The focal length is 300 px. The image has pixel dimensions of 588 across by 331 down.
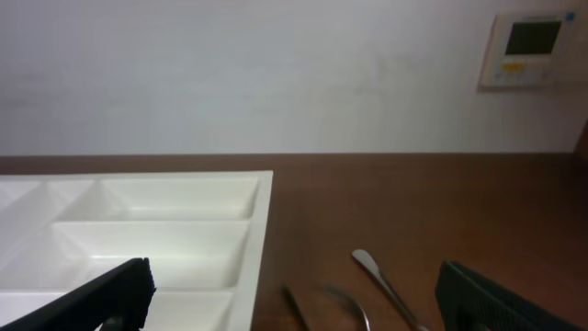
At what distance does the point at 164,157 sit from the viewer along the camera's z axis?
2.091 feet

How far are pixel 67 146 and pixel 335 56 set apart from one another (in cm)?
60.4

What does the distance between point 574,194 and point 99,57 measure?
87.2 centimetres

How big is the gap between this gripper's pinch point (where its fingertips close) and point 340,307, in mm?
231

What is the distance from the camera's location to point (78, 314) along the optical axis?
6.4 centimetres

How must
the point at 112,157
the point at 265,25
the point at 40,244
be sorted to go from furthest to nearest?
the point at 112,157 > the point at 265,25 > the point at 40,244

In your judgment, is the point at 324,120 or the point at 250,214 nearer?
the point at 250,214

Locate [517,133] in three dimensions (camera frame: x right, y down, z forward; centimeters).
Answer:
(46.9, -6.3, 61.1)

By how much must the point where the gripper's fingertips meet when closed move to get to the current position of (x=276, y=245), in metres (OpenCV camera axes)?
(-0.019, 0.068, 0.284)

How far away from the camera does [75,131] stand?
0.63m

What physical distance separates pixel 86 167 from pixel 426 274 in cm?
63.1

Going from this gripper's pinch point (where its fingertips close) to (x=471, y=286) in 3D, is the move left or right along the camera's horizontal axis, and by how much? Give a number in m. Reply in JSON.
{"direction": "right", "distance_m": 0.047}

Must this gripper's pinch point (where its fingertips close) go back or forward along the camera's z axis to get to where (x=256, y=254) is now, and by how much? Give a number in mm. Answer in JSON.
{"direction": "forward", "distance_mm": 218}

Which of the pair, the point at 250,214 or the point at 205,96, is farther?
the point at 205,96

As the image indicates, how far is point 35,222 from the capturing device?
0.41 m

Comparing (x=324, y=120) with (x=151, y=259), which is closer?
(x=151, y=259)

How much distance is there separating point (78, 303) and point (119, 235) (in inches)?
13.43

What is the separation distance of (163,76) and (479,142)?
0.66 metres

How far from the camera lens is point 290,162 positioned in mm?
602

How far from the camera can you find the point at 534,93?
57.3 cm

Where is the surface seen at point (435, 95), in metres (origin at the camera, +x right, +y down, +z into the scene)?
(0.284, -0.136, 0.582)

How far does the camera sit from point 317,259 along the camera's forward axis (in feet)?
1.16

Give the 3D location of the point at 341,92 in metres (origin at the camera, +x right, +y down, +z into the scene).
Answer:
(0.098, -0.141, 0.587)

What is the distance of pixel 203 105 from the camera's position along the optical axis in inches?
23.83

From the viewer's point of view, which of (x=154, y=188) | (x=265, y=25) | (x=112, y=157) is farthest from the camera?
(x=112, y=157)

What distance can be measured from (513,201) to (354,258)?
0.30m

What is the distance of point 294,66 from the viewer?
569mm
